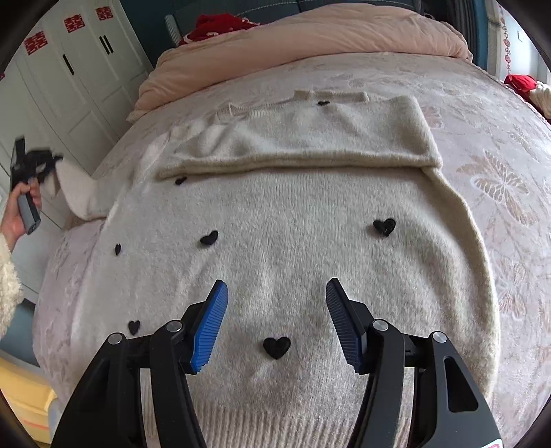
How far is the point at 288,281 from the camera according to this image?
172mm

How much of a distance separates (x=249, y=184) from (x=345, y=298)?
0.627 ft

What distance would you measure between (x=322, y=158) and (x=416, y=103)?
21.0 cm

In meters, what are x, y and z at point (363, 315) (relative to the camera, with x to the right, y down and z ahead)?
(0.038, 0.036, 0.083)

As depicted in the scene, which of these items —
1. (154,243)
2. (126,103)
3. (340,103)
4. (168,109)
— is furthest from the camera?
(126,103)

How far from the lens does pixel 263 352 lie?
143 millimetres

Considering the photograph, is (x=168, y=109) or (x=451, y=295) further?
(x=168, y=109)

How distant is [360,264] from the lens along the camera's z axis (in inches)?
6.46

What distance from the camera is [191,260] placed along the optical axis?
210mm

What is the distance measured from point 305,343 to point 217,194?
197mm

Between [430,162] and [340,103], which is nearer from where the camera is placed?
[430,162]

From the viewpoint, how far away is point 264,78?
52.0 cm

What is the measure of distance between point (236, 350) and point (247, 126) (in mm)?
327

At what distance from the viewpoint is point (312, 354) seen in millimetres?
135

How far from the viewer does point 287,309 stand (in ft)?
0.521

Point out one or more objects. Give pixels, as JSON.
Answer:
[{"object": "pink floral-patterned bed cover", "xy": [499, 145]}, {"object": "peach duvet", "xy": [310, 37]}]

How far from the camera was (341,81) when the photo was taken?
391mm

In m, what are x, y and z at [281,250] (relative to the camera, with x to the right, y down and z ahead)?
(0.004, 0.016, 0.190)
